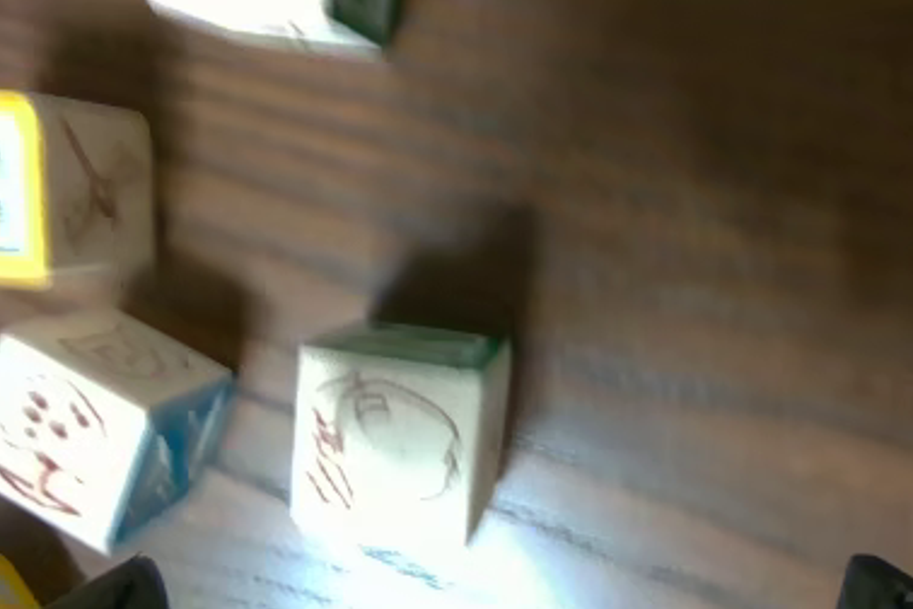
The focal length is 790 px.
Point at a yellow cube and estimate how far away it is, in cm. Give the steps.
Pixel: (22, 165)
Edges: (19, 93), (19, 286)
Span in pixels = 286 - 93 = 193 px
Real span ≈ 3.1 cm
Distance from the camera = focal length × real span / span in pixels = 790 × 3.1 / 193 = 12.7 cm
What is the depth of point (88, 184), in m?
0.137
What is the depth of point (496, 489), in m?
0.152
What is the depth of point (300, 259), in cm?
15.2
